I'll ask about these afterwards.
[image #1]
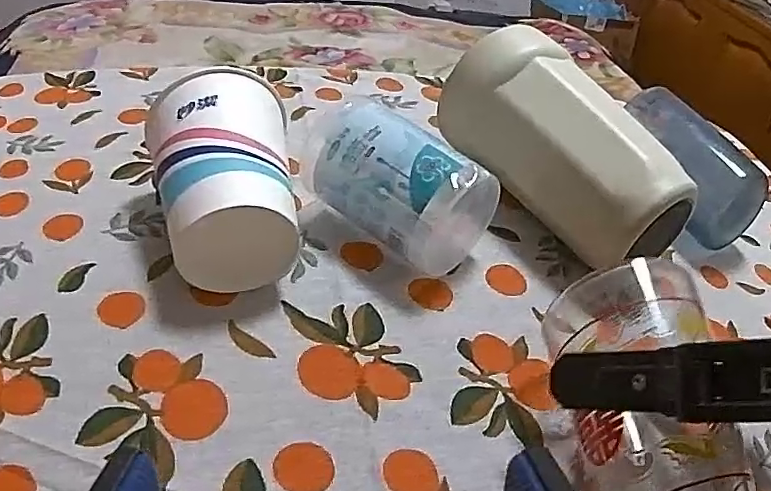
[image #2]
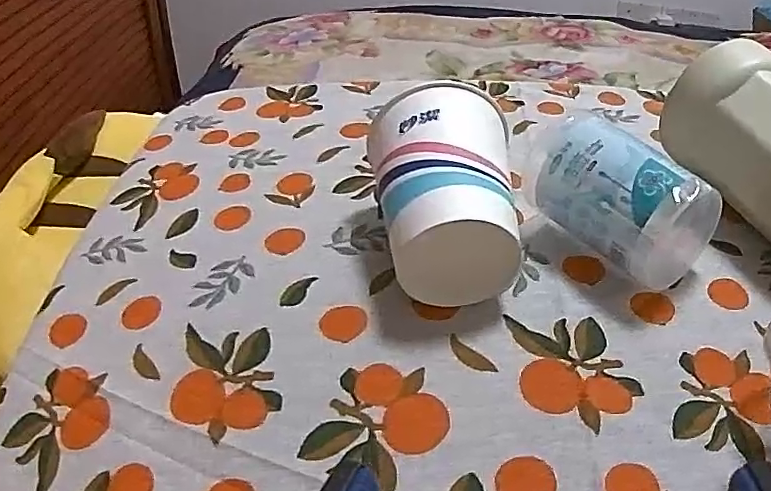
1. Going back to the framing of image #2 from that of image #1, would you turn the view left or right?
Left.
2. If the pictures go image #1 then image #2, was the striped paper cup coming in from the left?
Yes.
